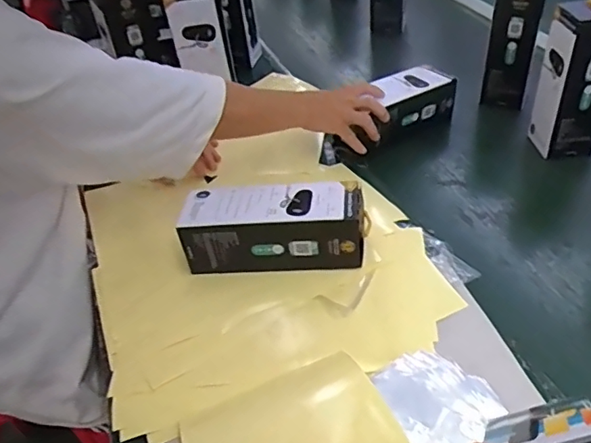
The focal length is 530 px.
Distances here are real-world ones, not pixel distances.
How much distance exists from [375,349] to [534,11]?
0.612 meters

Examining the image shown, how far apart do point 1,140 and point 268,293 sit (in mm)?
330

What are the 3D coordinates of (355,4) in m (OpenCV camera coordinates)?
(0.161, -0.577, 1.435)

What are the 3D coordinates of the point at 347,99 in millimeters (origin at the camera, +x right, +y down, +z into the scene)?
(74, -172, 756)

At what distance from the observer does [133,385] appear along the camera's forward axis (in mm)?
531

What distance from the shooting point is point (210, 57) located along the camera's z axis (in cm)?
91.1

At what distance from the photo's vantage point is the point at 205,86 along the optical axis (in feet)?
2.124

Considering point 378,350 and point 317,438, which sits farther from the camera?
point 378,350

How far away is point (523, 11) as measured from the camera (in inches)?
32.21

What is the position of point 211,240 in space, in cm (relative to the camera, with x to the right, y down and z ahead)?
(-9.4, 2.2, 60.2)

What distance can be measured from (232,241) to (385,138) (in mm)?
337

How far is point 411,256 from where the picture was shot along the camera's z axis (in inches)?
24.33

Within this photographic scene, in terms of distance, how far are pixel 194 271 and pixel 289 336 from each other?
0.147 meters

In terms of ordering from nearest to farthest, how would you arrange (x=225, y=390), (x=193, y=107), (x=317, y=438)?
1. (x=317, y=438)
2. (x=225, y=390)
3. (x=193, y=107)

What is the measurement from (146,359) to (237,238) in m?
0.159

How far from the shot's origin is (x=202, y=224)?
592mm

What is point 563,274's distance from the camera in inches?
23.85

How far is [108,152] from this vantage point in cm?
63.4

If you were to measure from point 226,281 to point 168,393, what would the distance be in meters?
0.151

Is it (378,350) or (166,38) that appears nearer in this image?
(378,350)

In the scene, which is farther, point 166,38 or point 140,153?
point 166,38

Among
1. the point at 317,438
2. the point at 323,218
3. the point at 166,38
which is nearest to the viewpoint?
the point at 317,438

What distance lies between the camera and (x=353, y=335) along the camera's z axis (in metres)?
0.549
